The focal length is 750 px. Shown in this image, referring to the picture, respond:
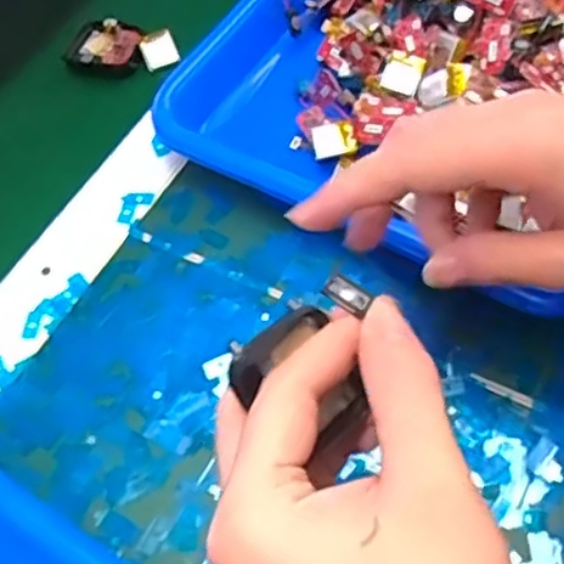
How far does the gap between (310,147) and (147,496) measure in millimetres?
184

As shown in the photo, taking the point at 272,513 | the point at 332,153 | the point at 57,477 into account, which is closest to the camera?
the point at 272,513

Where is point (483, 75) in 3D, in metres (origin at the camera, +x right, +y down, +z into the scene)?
(0.102, -0.104, 0.363)

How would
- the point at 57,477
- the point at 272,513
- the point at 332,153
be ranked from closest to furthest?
the point at 272,513
the point at 57,477
the point at 332,153

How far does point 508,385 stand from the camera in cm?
32.6

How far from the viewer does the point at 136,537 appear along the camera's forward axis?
32.2cm

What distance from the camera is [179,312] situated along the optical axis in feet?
1.214

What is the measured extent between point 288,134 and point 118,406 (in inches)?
6.34

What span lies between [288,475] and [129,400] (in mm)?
163

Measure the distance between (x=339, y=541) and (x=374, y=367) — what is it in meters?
0.048

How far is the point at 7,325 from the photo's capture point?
15.03 inches

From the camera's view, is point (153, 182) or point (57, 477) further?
point (153, 182)

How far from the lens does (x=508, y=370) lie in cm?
32.8

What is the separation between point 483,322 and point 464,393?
34 millimetres

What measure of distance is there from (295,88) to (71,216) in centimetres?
13.8

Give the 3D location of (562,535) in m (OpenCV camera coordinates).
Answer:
(0.112, 0.101, 0.292)

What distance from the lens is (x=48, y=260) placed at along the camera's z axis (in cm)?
39.7

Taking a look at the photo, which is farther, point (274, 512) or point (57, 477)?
point (57, 477)

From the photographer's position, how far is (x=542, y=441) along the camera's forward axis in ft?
1.019

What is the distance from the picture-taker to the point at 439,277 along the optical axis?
0.897 feet

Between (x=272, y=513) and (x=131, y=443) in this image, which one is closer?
(x=272, y=513)

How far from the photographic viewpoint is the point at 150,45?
45.5cm

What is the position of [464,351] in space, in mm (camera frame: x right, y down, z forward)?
(84, 32, 336)
